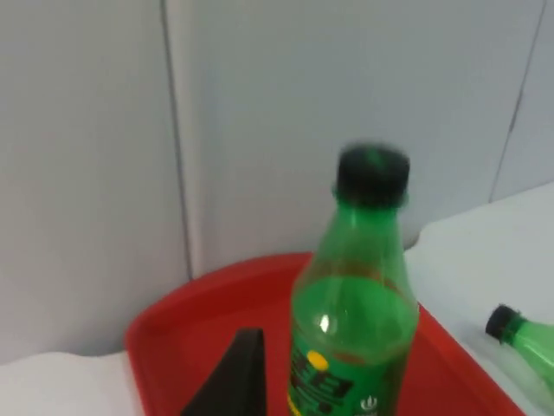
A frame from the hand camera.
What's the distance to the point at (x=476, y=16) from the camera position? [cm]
About 49.2 centimeters
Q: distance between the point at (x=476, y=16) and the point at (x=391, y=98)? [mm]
About 108 millimeters
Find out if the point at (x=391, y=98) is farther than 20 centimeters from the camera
Yes
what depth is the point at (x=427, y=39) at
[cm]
About 47.5 centimeters
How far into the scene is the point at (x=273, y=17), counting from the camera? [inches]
About 15.2 inches
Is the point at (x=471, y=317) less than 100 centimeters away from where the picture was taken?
Yes
